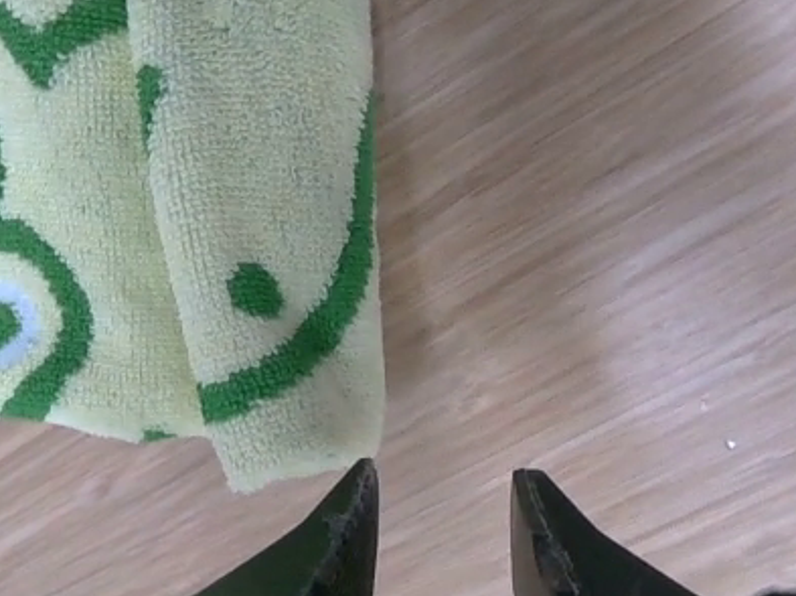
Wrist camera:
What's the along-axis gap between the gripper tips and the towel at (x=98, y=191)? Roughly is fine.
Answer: about 7 centimeters
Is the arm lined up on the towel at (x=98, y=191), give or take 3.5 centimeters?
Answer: no
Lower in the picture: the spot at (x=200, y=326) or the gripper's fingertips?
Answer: the gripper's fingertips
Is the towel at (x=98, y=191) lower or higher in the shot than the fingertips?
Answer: higher
